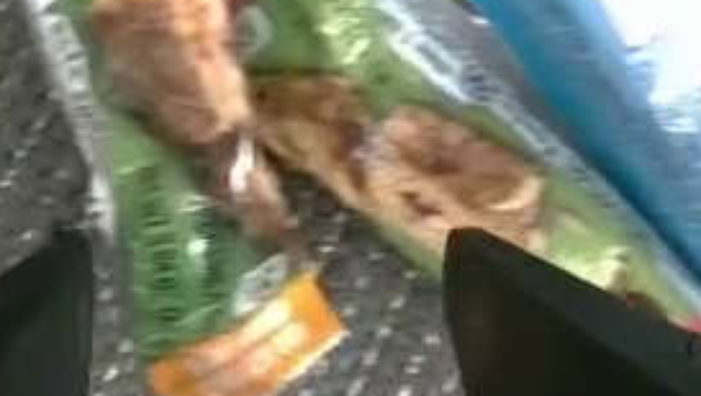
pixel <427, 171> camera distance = 12.0 cm.
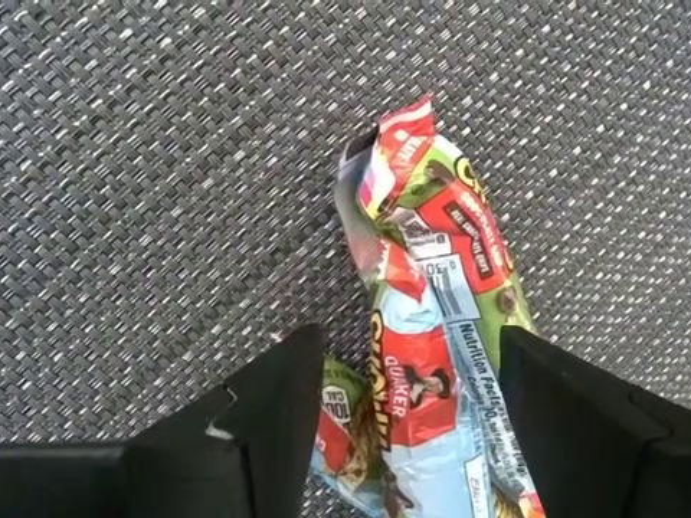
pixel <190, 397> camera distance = 13.2 cm.
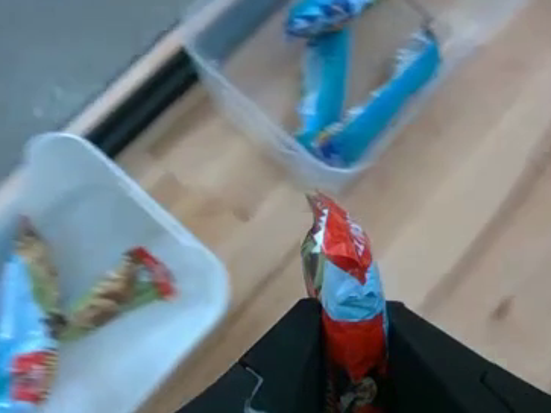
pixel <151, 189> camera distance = 35.2 cm.
